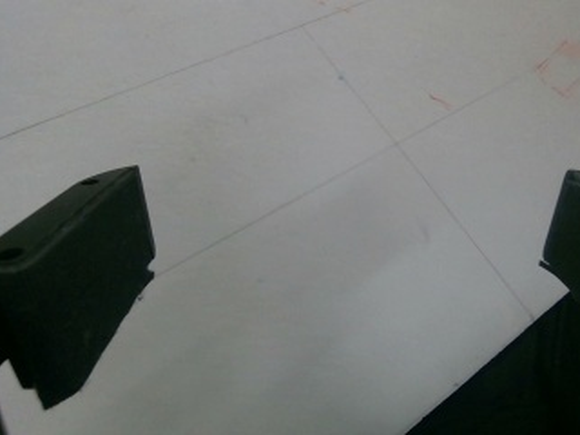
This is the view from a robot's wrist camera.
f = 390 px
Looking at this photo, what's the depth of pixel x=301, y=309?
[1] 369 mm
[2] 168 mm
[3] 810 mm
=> 2
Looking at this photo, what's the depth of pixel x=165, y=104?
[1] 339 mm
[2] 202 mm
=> 2
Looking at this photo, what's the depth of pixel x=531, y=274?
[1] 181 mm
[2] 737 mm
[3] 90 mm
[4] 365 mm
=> 1
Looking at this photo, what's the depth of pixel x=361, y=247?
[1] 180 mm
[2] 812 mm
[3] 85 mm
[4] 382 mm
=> 1
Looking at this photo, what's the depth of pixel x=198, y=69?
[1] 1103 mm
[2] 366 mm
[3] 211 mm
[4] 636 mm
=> 3
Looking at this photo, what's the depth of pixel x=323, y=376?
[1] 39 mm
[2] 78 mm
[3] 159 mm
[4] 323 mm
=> 3
